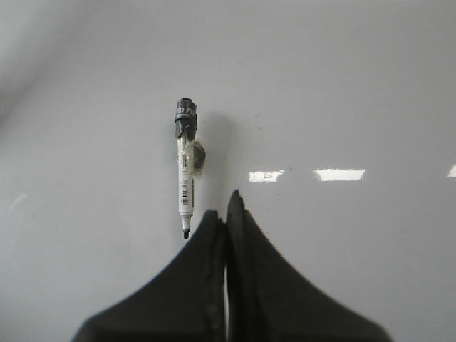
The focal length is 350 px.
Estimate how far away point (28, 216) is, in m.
0.354
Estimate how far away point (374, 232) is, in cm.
35.4
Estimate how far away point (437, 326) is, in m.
0.343
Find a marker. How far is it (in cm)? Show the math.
Pixel: (186, 167)
Edge pixels: (185, 98), (185, 238)
Size in the image = 238 - 98 = 140 px
True size: about 13.5 cm
Distance = focal length * true size / size in the image = 350 * 13.5 / 140 = 33.8 cm
